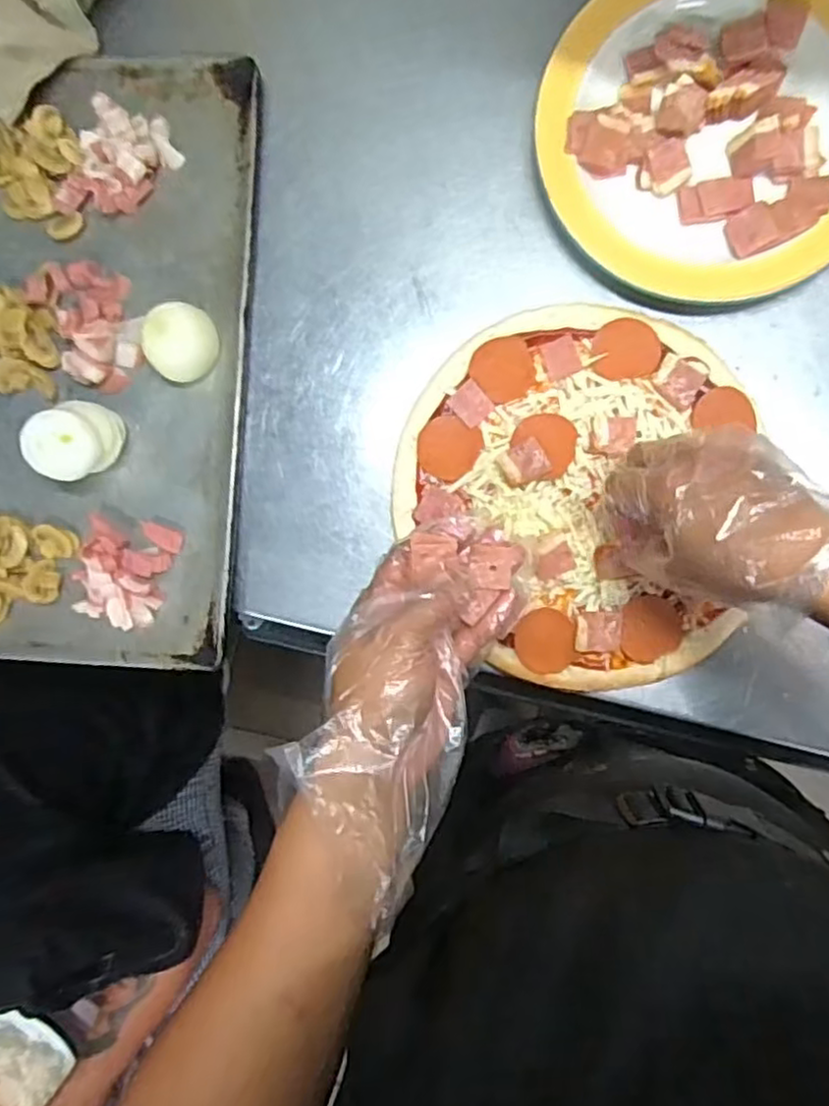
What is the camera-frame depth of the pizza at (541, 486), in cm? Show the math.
Edge pixels: (580, 303), (578, 692)
Real size across the view ≈ 26.9 cm
Size in the image = √((580 - 578)² + (692 - 303)²) = 389 px
Focal length ≈ 690 px
Distance from the camera = focal length × real size / size in the image = 690 × 26.9 / 389 = 47.7 cm
